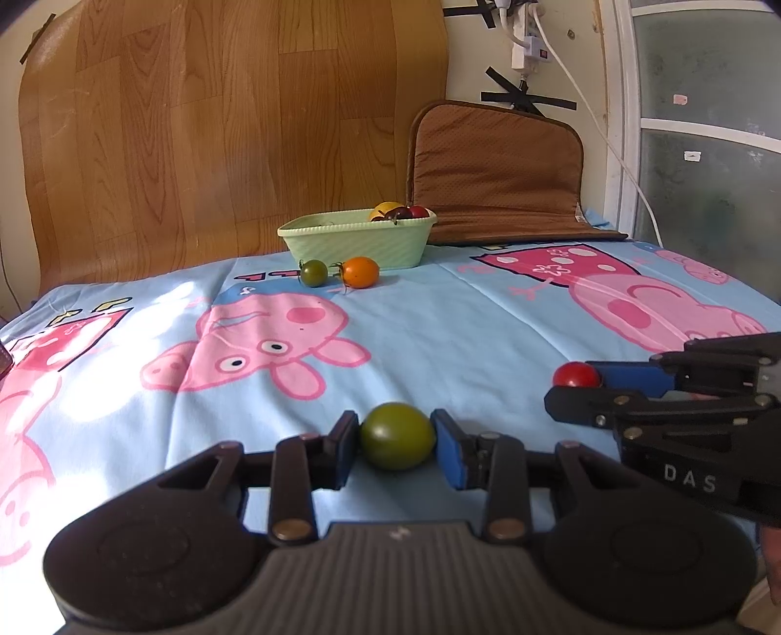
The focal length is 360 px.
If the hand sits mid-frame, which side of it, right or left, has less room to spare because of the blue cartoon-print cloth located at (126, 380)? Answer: left
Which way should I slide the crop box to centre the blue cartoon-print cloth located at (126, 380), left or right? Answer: left
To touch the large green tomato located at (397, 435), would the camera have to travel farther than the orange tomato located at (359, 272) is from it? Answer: no
